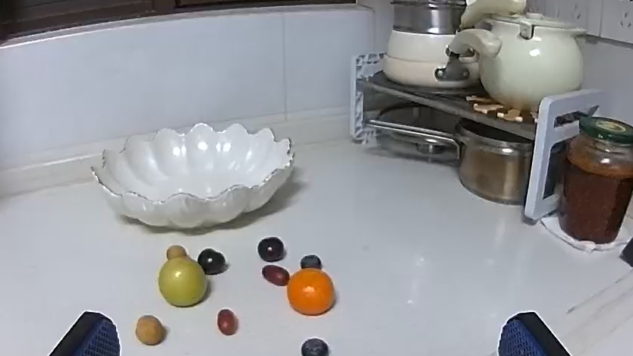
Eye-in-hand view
Before the grasp: does the glossy orange at (x=312, y=292) fit within a 80 millimetres grip aperture?
(A) No
(B) Yes

B

Please give distance of the scalloped white ceramic bowl at (x=207, y=176) from the glossy orange at (x=312, y=292).
(A) 141 millimetres
(B) 224 millimetres
(C) 357 millimetres

C

Given the scalloped white ceramic bowl at (x=207, y=176) and the jar at (x=603, y=159), return the one closer to the camera.
(A) the scalloped white ceramic bowl
(B) the jar

B

